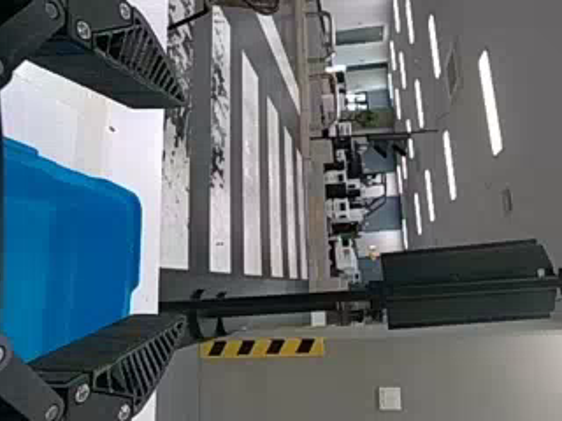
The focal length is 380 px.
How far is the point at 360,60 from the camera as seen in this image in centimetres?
655.4

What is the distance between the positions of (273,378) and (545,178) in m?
2.756

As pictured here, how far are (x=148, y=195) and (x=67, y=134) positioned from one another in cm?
18.5

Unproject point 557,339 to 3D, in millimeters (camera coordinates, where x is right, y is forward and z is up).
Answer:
(1522, 1940, -715)

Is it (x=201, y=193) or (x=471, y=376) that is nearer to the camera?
(x=471, y=376)

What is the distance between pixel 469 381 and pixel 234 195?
2231 mm

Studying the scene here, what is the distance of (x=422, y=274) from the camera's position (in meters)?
1.643

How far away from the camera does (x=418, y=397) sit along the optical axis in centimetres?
208.3

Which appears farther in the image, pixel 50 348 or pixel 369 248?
pixel 369 248

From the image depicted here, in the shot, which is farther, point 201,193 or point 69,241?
point 201,193

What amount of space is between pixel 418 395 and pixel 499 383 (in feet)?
1.468

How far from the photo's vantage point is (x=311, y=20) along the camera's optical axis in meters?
6.486

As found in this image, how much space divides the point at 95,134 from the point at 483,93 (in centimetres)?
475.5

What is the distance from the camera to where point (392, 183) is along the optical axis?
6394 mm

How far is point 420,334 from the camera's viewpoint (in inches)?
84.96

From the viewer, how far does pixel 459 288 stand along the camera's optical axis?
1562 mm

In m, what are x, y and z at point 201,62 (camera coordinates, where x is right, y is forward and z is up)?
(-0.582, 2.883, 1.099)

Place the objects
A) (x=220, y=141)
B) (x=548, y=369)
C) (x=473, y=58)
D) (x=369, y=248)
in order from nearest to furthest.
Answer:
(x=548, y=369)
(x=220, y=141)
(x=473, y=58)
(x=369, y=248)

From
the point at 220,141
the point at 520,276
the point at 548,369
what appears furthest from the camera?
the point at 220,141

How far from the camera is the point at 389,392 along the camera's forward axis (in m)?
2.130

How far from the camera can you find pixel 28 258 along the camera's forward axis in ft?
1.439

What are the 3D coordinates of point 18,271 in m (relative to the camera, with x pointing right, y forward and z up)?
(-0.271, 0.425, -0.063)

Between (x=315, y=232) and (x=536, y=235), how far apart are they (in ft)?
12.294
